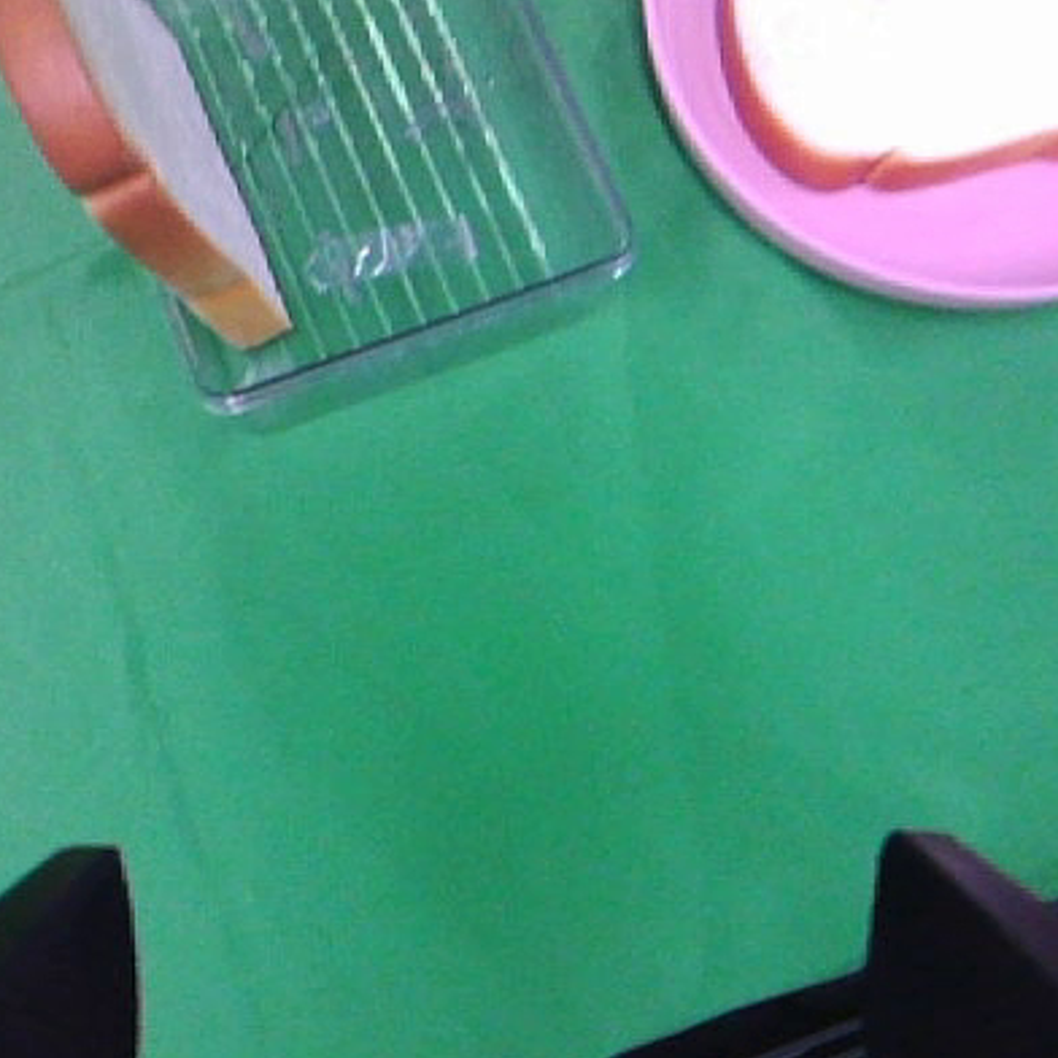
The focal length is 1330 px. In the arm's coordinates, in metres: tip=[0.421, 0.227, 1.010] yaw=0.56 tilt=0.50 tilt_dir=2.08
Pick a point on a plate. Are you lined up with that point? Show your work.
Plate: at (1037, 230)
Where the gripper would land: (447, 819)
Offset right in the picture ≈ 0.184 m
Offset up in the picture ≈ 0.188 m
Picture right, in the arm's axes = (cos(yaw), sin(yaw)) = (cos(0.56), sin(0.56)) = (0.847, 0.531)
Picture up, in the arm's axes = (-sin(yaw), cos(yaw)) = (-0.531, 0.847)
Move = offset right · picture right + offset up · picture up = 0.184 · (0.847, 0.531) + 0.188 · (-0.531, 0.847) = (0.056, 0.257) m
Target = tip + move = (0.421, 0.227) + (0.056, 0.257) = (0.477, 0.484) m
Distance to move = √(0.056² + 0.257²) = 0.263 m
Lined up (within 0.02 m)? 0.263 ≥ 0.02, so no
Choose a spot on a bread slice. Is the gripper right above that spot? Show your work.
Bread slice: at (889, 90)
Where the gripper would land: (447, 819)
Offset right in the picture ≈ 0.132 m
Offset up in the picture ≈ 0.226 m
Picture right, in the arm's axes = (cos(yaw), sin(yaw)) = (cos(0.56), sin(0.56)) = (0.847, 0.531)
Picture up, in the arm's axes = (-sin(yaw), cos(yaw)) = (-0.531, 0.847)
Move = offset right · picture right + offset up · picture up = 0.132 · (0.847, 0.531) + 0.226 · (-0.531, 0.847) = (-0.008, 0.262) m
Target = tip + move = (0.421, 0.227) + (-0.008, 0.262) = (0.413, 0.489) m
Distance to move = √((-0.008)² + 0.262²) = 0.262 m
Lined up (within 0.02 m)? 0.262 ≥ 0.02, so no
